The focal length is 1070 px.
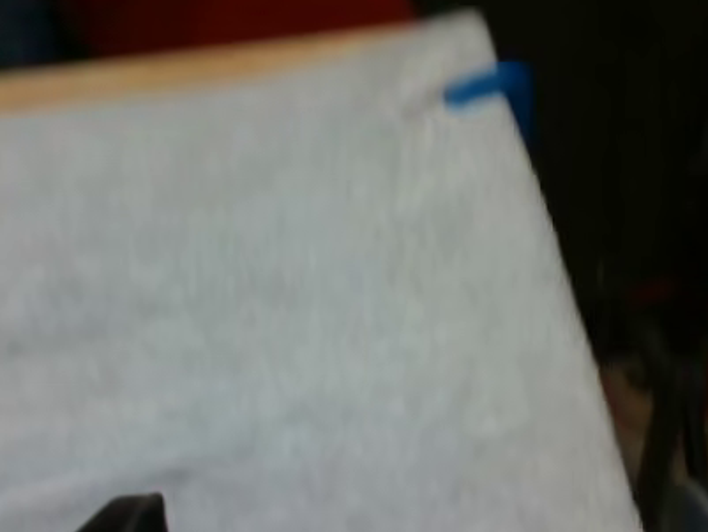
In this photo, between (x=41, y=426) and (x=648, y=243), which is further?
(x=648, y=243)

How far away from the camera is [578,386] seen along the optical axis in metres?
0.538

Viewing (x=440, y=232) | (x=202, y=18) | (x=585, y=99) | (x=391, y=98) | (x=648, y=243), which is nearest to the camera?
(x=440, y=232)

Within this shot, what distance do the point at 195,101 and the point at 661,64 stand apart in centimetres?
54.7

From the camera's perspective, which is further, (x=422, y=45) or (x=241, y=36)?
(x=241, y=36)

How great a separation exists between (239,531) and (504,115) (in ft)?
1.043

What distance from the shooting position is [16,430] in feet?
1.749

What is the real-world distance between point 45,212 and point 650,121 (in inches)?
26.86

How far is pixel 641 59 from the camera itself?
105.0cm

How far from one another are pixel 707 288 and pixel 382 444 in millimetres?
567

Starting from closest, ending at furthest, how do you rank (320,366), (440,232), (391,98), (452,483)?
(452,483) → (320,366) → (440,232) → (391,98)

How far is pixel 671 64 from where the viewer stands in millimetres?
1058

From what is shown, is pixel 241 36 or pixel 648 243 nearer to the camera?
pixel 241 36

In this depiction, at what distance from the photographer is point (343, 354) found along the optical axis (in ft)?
1.826

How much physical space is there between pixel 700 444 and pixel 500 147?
53.5 cm

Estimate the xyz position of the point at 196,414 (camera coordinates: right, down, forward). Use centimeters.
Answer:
(-7.9, 7.4, 53.6)

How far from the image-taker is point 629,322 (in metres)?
1.160

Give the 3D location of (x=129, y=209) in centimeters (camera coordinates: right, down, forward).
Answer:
(-13.1, -3.3, 63.2)

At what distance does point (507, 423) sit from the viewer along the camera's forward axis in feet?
1.719

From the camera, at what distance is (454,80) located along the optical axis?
0.695 m

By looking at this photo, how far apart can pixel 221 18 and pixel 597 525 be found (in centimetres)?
61.2

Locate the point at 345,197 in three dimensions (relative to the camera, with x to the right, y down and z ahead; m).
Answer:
(-0.005, -0.040, 0.632)

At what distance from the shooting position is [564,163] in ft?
3.717
